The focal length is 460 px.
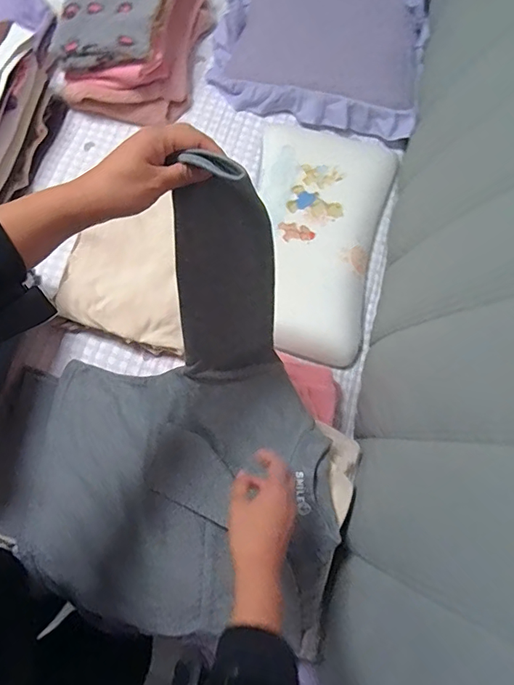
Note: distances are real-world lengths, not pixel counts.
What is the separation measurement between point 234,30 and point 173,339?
768 millimetres

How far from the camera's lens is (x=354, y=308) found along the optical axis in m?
0.894

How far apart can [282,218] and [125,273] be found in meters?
0.316

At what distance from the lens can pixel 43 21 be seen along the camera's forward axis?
0.899m

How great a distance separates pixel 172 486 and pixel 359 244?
0.561 metres

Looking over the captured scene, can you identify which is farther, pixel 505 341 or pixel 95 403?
pixel 95 403

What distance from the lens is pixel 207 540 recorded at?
65.1 centimetres

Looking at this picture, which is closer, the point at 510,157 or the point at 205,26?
the point at 510,157

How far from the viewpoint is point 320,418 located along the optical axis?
75.2 centimetres

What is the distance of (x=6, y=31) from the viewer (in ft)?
2.539

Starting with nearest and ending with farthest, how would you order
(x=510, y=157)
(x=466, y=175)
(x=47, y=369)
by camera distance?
1. (x=510, y=157)
2. (x=466, y=175)
3. (x=47, y=369)

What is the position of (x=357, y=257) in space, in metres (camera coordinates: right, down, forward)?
(0.189, -0.167, 0.903)

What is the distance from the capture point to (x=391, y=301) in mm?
812

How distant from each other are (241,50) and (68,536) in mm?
1052

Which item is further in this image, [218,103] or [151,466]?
[218,103]

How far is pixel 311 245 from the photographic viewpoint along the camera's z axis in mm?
873

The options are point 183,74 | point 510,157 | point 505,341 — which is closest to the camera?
point 505,341

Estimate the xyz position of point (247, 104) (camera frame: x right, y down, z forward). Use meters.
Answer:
(-0.022, -0.529, 0.976)

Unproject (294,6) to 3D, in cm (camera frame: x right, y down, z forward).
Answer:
(9.3, -83.3, 107.9)

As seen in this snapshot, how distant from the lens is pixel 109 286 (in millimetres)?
799

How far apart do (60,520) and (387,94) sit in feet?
3.363

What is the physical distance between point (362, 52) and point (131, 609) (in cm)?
116.5

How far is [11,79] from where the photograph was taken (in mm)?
753
